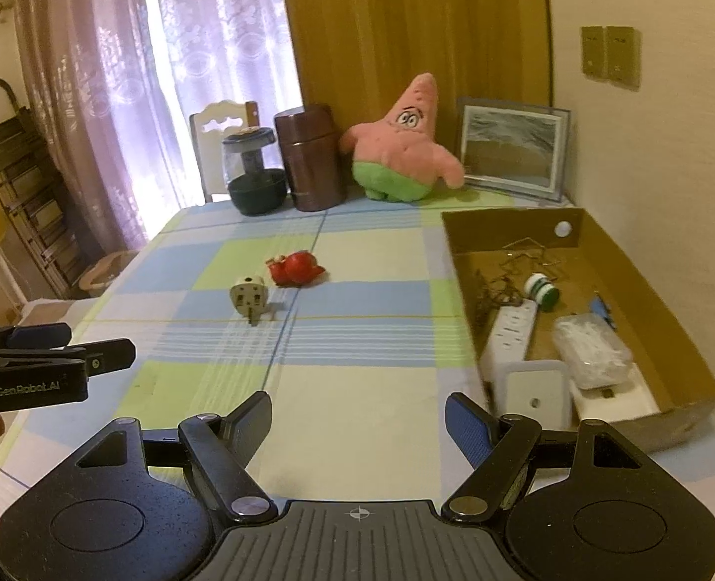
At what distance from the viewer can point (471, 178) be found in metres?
0.671

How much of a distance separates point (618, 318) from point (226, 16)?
1.673 meters

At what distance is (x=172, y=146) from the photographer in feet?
4.989

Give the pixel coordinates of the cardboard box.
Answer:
(664, 313)

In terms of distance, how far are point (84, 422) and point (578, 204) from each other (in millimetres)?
828

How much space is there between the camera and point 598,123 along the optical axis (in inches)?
17.87

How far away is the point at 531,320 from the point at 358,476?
234 millimetres

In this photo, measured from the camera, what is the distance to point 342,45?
597 millimetres

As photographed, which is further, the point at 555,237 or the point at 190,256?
the point at 190,256

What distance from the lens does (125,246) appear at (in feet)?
6.224

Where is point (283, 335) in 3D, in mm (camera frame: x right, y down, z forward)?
(-85, 52, 421)

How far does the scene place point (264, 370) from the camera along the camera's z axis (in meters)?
0.382

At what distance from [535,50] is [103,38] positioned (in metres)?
1.858

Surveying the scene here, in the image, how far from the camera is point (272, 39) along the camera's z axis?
128.8 centimetres

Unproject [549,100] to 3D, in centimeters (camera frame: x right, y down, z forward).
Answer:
(38.6, -38.9, 61.0)

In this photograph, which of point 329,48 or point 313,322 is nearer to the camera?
point 313,322

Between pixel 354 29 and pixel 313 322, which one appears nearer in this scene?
pixel 313 322

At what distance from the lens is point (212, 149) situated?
1365 mm
